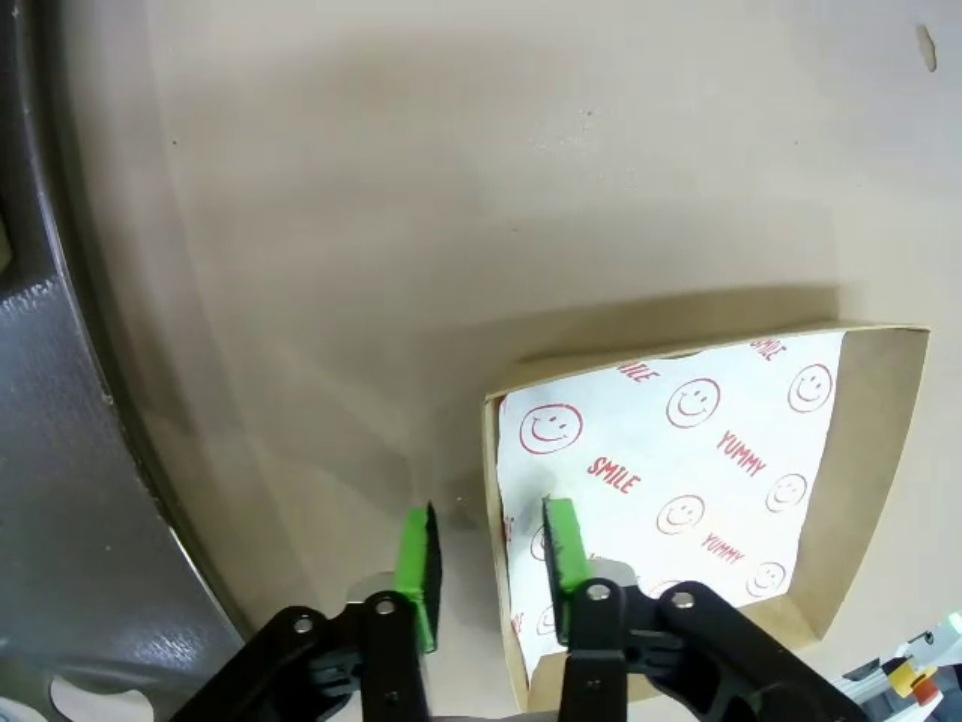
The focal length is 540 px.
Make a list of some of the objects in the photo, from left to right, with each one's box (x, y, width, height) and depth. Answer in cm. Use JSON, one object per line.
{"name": "cardboard box", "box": [483, 322, 446, 389], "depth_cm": 13.9}
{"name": "white smiley-print paper", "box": [498, 332, 345, 343], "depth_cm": 16.6}

